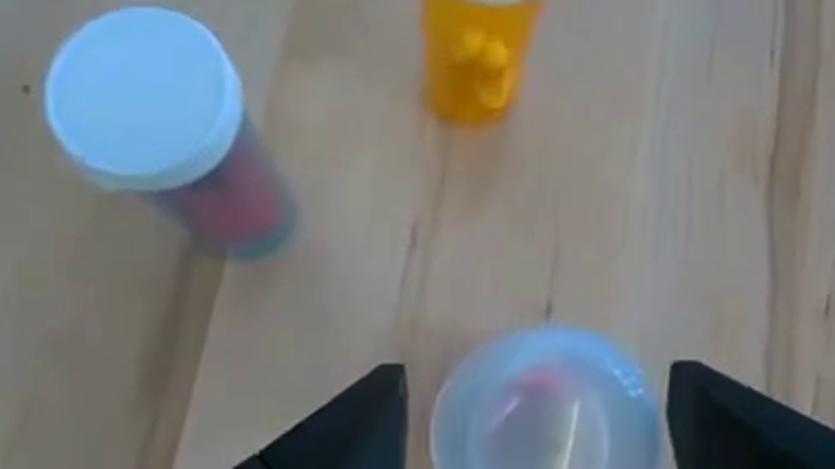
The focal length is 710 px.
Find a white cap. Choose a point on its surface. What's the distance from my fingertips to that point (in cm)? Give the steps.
Where the fingertips would meet: at (551, 391), depth ≈ 10.9 cm
White cap: at (142, 94), depth ≈ 10.0 cm
Ahead = object depth − fingertip depth = 10.0 − 10.9 = -0.9 cm
Right of the fingertips ≈ -5.9 cm
Down from the fingertips ≈ -4.3 cm
Straight-line distance = √(ahead² + right² + down²) = √((-0.9)² + (-5.9)² + (-4.3)²) = 7.4 cm
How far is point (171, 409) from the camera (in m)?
0.15
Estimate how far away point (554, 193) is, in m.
0.17
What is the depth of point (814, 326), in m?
0.16
